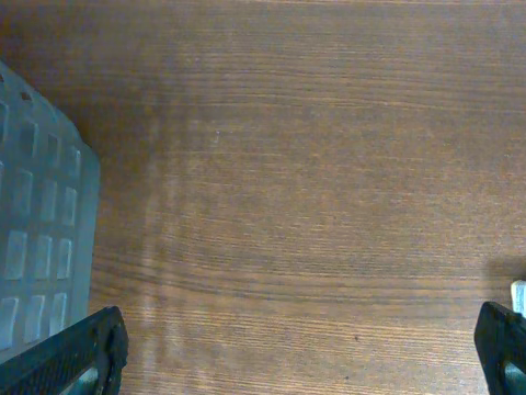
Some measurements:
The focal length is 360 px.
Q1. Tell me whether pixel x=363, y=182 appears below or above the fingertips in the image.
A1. In the image, pixel x=363, y=182 is above the fingertips.

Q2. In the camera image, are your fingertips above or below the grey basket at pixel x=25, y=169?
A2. In the camera image, the fingertips are below the grey basket at pixel x=25, y=169.

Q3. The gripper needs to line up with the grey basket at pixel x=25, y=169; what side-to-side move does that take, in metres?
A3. Estimate: 0.171 metres left.

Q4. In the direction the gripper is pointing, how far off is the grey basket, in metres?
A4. About 0.131 metres.

